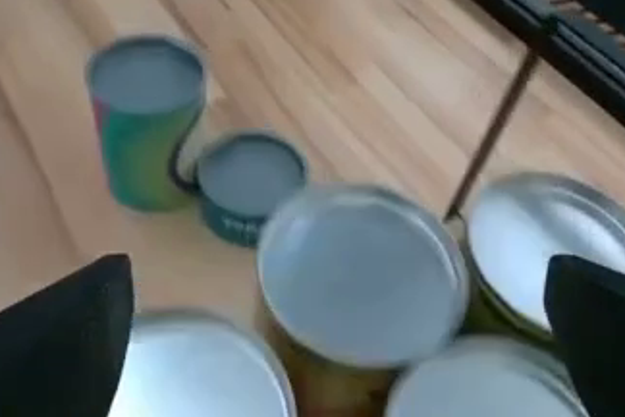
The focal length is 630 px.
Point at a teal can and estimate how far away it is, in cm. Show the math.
Pixel: (147, 70)
Endpoints: (137, 35), (172, 209)
Size in pixels = √((172 - 137)² + (209 - 35)²) = 177 px
True size ≈ 10.3 cm
Depth = focal length × true size / size in pixels = 630 × 10.3 / 177 = 36.7 cm
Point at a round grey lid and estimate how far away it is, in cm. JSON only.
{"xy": [541, 217], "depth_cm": 22.3}
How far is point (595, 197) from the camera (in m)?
0.23
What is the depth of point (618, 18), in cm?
209.7
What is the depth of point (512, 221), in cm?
22.0
